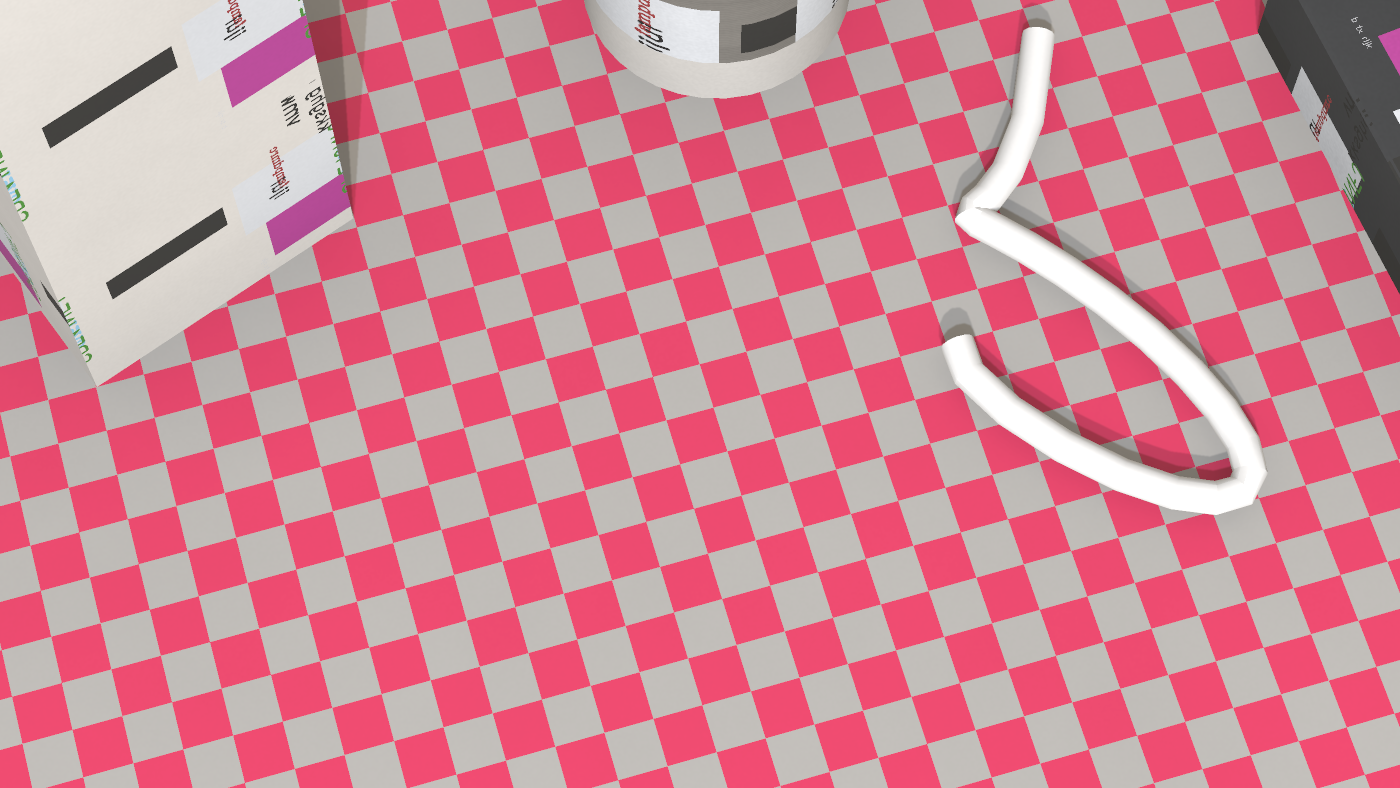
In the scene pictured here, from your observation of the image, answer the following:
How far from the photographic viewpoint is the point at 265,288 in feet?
2.088

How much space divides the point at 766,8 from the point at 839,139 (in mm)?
39

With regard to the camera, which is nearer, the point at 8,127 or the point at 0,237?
the point at 8,127

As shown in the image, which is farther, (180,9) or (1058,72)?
(1058,72)

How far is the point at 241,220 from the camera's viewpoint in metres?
0.611

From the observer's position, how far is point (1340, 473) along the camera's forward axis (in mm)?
621

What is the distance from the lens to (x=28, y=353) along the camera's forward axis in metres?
0.631

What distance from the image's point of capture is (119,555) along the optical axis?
0.615 m

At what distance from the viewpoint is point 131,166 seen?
0.568 m

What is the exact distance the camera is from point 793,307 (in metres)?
0.635

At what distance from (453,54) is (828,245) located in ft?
0.282

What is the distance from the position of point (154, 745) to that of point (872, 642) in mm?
134

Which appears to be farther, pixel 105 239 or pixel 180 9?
pixel 105 239

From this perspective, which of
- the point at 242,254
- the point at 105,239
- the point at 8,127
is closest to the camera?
the point at 8,127

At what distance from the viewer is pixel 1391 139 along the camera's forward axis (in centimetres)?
61.6

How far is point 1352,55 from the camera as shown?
2.045 ft

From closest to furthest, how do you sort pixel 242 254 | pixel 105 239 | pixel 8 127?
1. pixel 8 127
2. pixel 105 239
3. pixel 242 254

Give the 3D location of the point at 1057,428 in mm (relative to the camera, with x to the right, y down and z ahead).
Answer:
(68, 7, 618)

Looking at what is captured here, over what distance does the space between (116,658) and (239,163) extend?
0.314 feet

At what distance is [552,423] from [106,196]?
4.00 inches

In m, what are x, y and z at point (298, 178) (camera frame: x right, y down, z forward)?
(-0.076, -0.041, 0.612)

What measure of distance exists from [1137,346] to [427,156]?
14.5 cm

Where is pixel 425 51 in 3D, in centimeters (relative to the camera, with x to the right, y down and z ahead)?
(-5.5, -6.9, 65.6)
